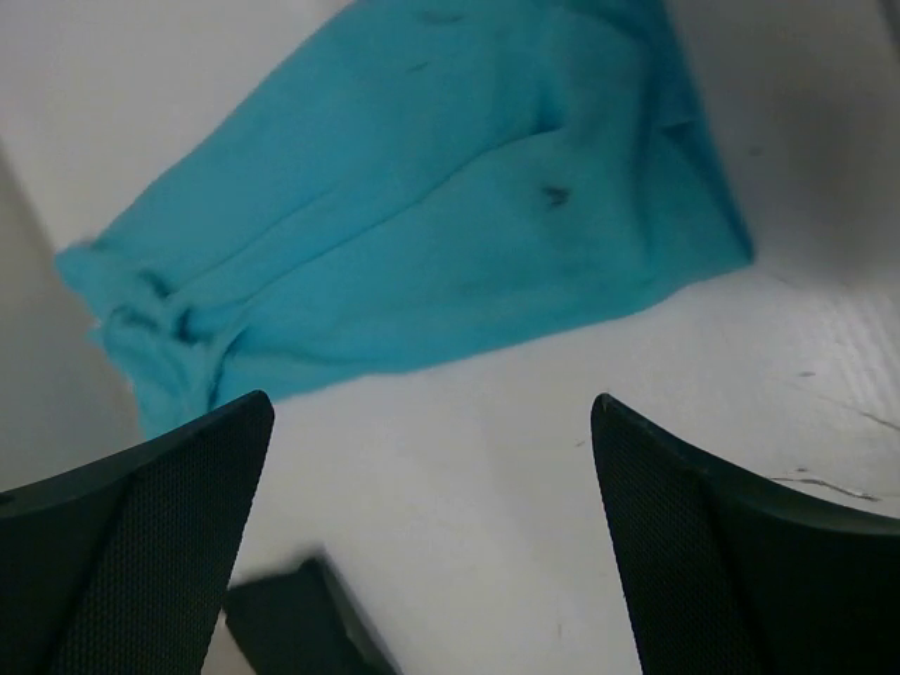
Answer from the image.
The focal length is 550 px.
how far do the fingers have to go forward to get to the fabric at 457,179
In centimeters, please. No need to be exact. 15
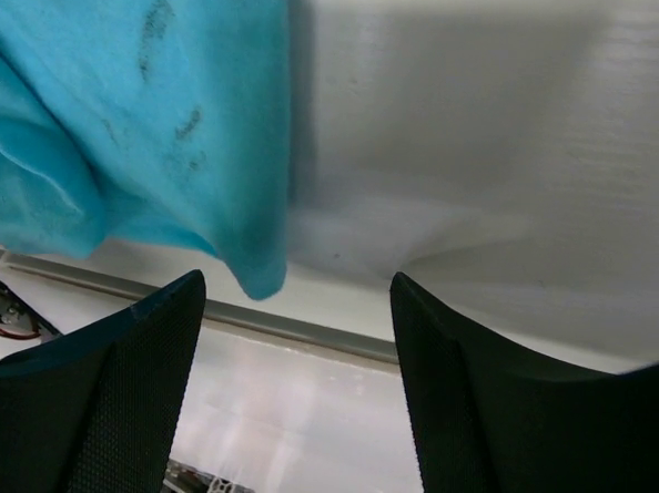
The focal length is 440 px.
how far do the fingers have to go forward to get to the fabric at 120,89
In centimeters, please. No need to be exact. 2
